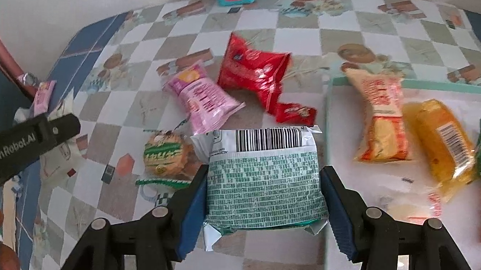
Query: What's the z-distance of the pink packet seen at (202, 102) from the camera (centimetres)? Tell me briefly.
Result: Estimated at 22.7 centimeters.
Query: How wide is the green-and-white snack packet seen at (264, 181) where the fingers would close on it (centimetres)? Tell me briefly.
Result: 5.4 centimeters wide.
Query: I want the one farther from the camera, the green-and-white snack packet seen at (264, 181) or the small red sweet seen at (294, 112). Tell me briefly.
Result: It would be the small red sweet.
Query: Tell me: the orange-red packet seen at (383, 119) or the red packet seen at (253, 70), which is nearer the camera? Tell me briefly.
Result: The orange-red packet is in front.
Query: how far between the small red sweet seen at (294, 112) and the round green-wrapped biscuit seen at (163, 156)
Measure in centimetres. Tell me briefly.
Result: 14.5 centimeters or so.
Query: Tell me how far it is between the tray seen at (332, 252) and the orange-red packet seen at (383, 119). Measure in centimetres. Tell me briefly.
Result: Roughly 12.8 centimeters.
